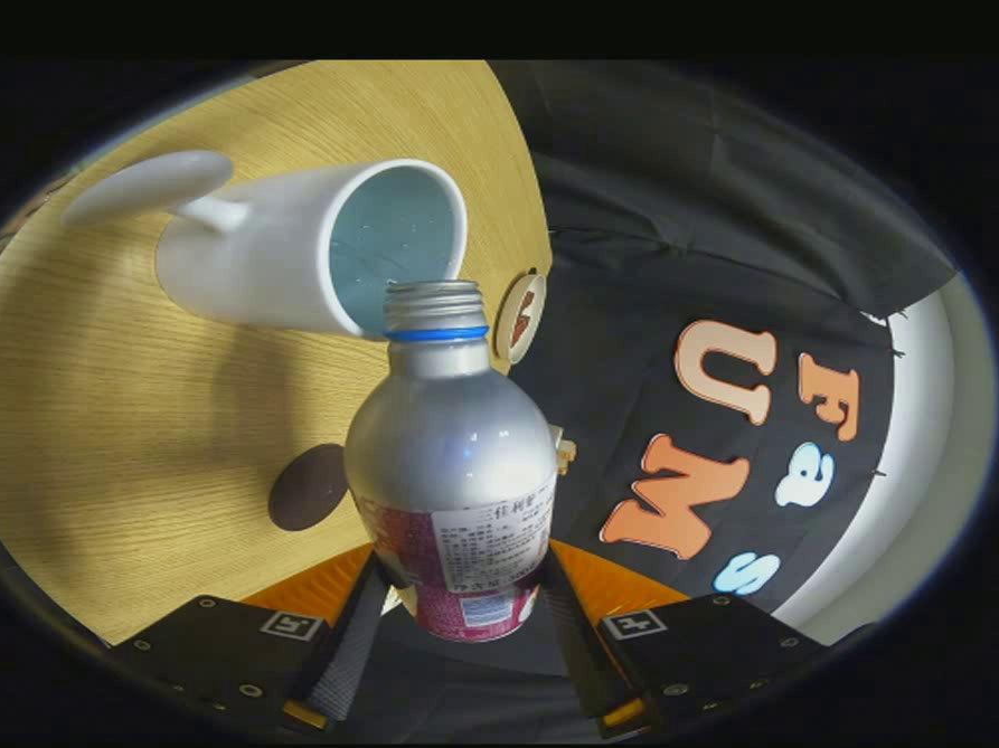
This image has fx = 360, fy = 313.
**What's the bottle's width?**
6.3cm

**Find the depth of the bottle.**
9.2cm

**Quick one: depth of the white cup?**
7.3cm

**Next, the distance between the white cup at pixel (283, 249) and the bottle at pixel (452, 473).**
7.8cm

